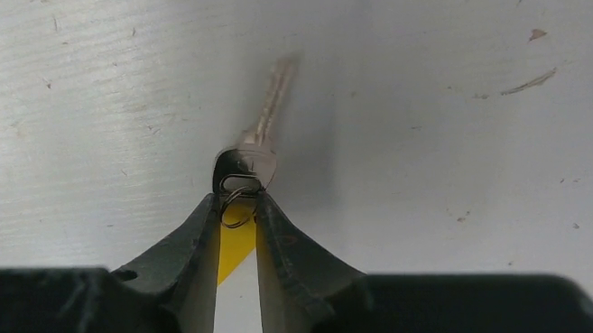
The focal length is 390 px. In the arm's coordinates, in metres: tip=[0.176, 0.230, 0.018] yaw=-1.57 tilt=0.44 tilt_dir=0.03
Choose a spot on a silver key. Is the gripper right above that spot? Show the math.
Silver key: at (246, 161)
Spot straight below the gripper: (237, 203)
Error right in the image: about 0.004 m
Error up in the image: about 0.017 m
Image right, in the arm's axes = (cos(yaw), sin(yaw)) = (cos(-1.57), sin(-1.57)) = (0.001, -1.000)
Image up, in the arm's axes = (-sin(yaw), cos(yaw)) = (1.000, 0.001)
Move = error right * image right + error up * image up = 0.004 * (0.001, -1.000) + 0.017 * (1.000, 0.001) = (0.017, -0.004) m
Target = tip + move = (0.176, 0.230) + (0.017, -0.004) = (0.193, 0.226) m
Distance to move = sqrt(0.017^2 + (-0.004)^2) = 0.017 m
Lined up (within 0.02 m)? 0.017 < 0.02, so yes
